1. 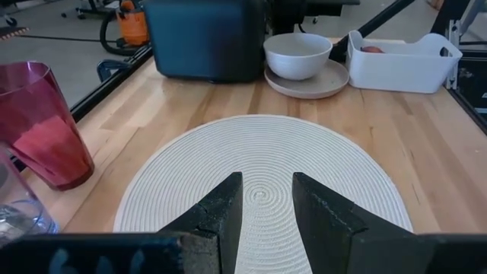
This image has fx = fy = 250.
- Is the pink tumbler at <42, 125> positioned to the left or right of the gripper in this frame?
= left
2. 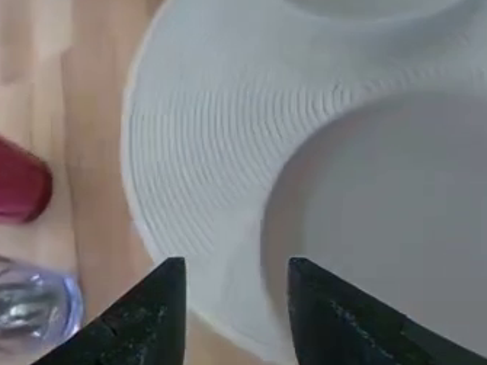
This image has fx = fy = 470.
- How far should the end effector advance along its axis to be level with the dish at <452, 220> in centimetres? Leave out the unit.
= 16
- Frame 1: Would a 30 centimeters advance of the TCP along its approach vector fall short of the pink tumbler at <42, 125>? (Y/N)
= N.
